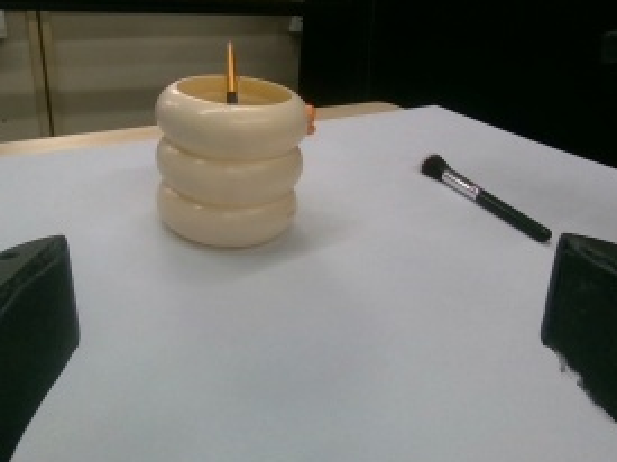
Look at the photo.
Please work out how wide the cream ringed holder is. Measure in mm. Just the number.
95

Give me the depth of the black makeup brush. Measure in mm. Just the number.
431

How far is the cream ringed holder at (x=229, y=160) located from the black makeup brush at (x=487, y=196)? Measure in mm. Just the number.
256

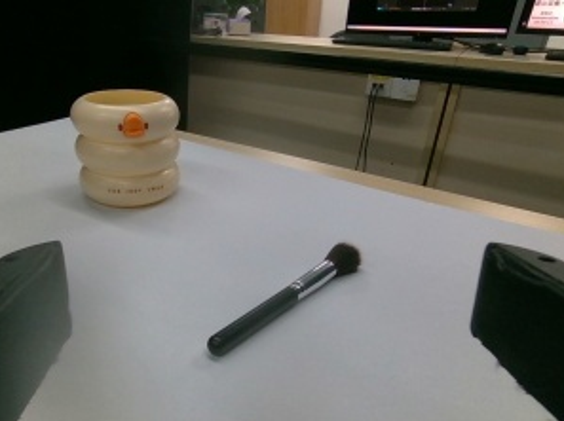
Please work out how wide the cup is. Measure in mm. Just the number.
94

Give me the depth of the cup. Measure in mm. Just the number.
373

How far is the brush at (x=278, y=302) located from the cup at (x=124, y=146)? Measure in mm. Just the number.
205

